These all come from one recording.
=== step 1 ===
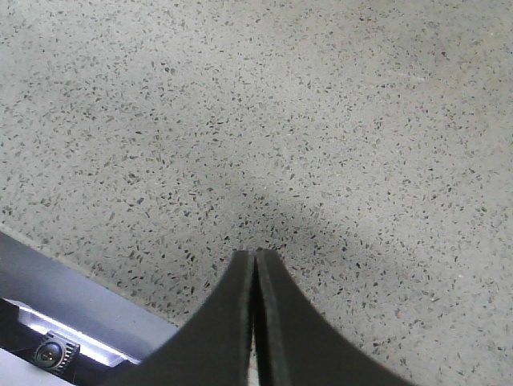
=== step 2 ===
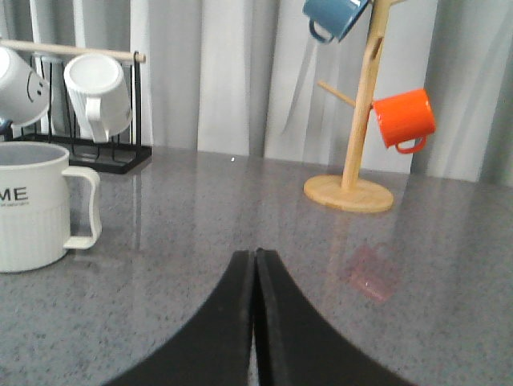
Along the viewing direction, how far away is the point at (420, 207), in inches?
approximately 23.1 inches
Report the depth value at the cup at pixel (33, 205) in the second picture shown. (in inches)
approximately 12.7 inches
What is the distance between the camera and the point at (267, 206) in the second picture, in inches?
approximately 21.0 inches
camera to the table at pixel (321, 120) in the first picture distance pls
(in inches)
approximately 9.2 inches
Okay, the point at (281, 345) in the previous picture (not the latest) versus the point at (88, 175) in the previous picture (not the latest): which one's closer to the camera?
the point at (281, 345) in the previous picture (not the latest)
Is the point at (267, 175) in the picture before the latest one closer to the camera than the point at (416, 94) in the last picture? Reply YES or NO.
YES
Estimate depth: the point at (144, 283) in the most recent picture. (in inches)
approximately 13.3 inches
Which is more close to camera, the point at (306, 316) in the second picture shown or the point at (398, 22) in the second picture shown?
the point at (306, 316) in the second picture shown
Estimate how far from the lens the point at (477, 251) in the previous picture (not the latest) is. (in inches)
approximately 8.6 inches
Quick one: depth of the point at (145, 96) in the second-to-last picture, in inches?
approximately 8.7 inches
